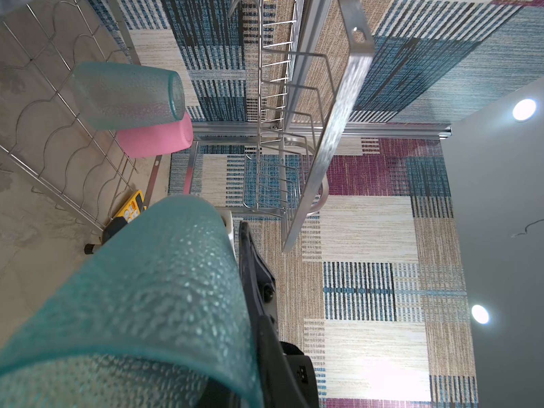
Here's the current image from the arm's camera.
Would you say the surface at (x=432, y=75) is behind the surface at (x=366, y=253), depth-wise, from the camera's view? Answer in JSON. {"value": false}
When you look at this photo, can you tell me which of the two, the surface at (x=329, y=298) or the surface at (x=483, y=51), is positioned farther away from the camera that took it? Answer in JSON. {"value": "surface at (x=329, y=298)"}
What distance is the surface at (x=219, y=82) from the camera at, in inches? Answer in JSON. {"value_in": 23.1}
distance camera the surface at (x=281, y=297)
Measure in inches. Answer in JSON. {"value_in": 28.5}
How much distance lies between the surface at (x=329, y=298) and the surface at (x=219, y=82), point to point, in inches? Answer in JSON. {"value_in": 26.4}
